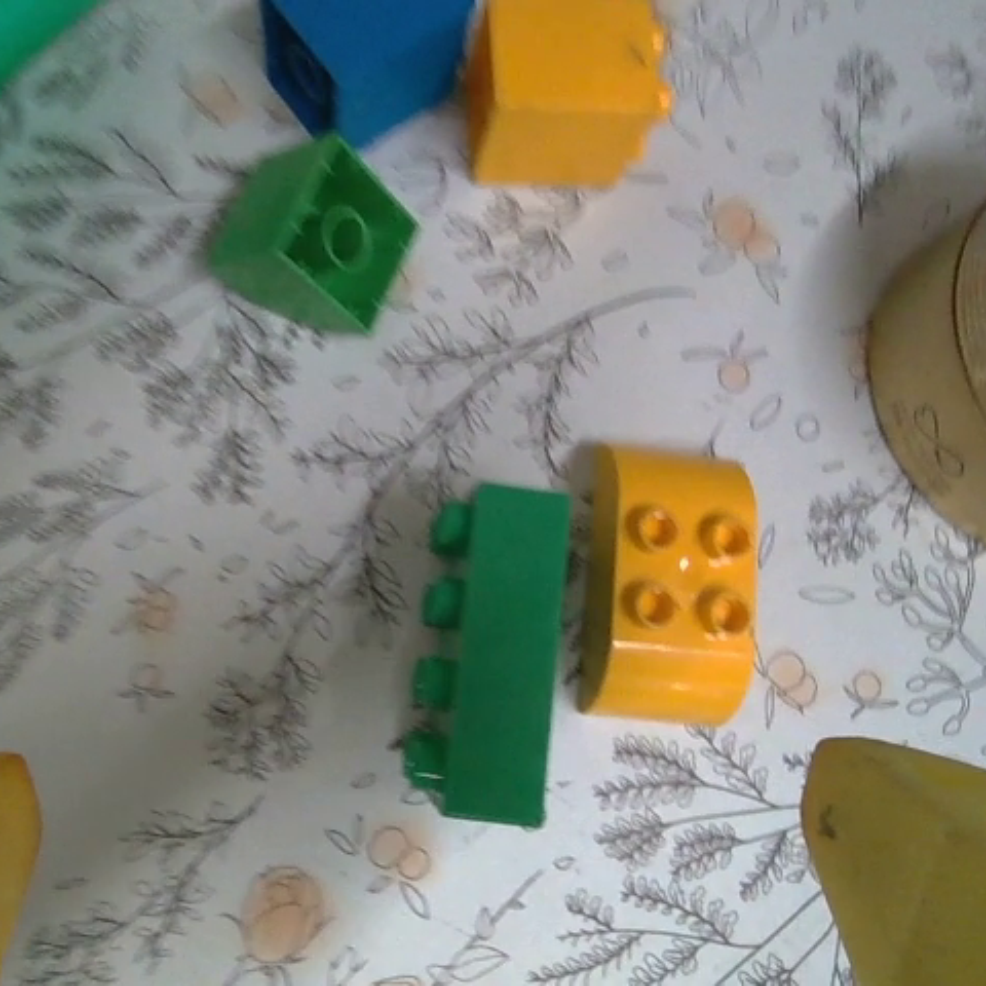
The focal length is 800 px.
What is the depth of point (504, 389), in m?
0.196
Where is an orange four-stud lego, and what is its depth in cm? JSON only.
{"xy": [668, 582], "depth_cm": 16.9}
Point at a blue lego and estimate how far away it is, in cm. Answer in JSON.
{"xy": [366, 50], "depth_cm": 17.6}
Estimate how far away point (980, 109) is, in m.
0.226
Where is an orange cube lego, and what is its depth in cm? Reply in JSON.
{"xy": [565, 85], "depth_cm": 17.9}
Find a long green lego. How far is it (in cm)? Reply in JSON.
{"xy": [489, 654], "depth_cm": 15.2}
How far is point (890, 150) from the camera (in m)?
0.221
